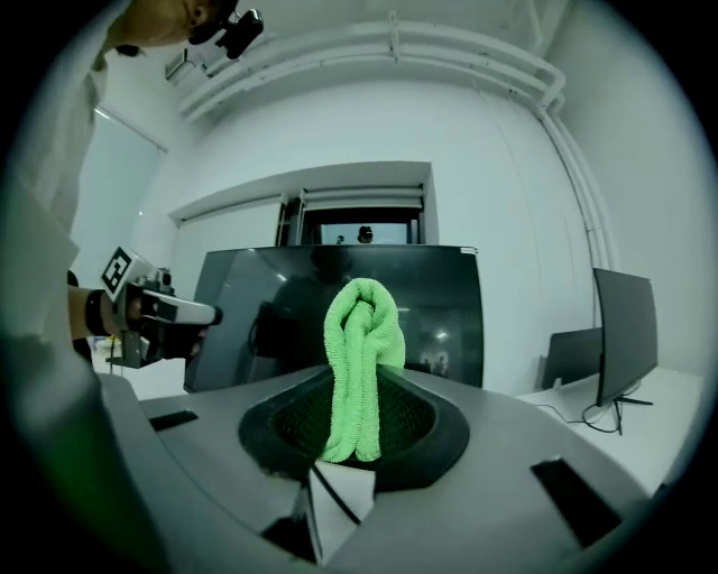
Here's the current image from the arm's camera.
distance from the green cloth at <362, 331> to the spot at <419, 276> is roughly 7.7 in
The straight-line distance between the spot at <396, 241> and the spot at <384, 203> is 9.3 in.
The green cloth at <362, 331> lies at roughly 3.9 in from the camera.
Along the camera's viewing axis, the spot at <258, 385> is 2.5 in out.
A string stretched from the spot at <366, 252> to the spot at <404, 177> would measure 30.3 in.
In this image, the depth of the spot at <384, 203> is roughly 35.8 in.
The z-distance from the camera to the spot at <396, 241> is 39.3 in.
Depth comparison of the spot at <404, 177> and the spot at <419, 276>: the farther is the spot at <404, 177>.
